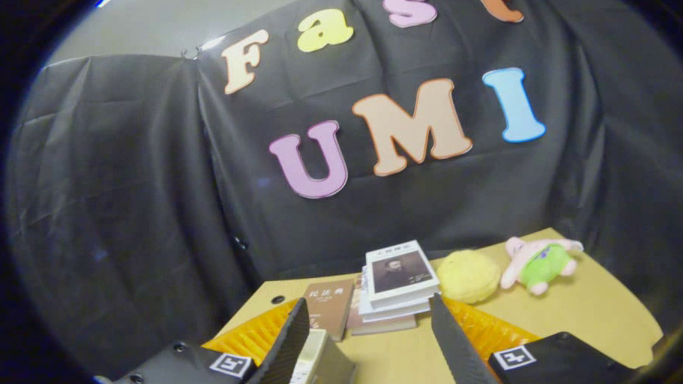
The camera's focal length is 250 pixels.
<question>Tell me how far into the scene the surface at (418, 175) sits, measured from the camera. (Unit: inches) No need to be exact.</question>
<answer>33 inches</answer>
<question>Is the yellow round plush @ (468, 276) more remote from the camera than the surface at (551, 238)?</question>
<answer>no</answer>
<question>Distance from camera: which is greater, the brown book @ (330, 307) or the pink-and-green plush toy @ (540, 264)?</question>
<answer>the brown book</answer>
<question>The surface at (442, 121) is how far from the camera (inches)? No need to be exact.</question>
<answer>29 inches</answer>
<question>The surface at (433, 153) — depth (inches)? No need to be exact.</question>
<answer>31 inches</answer>
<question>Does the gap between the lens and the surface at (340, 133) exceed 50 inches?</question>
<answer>no</answer>
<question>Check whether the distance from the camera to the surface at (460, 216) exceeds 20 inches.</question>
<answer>yes</answer>
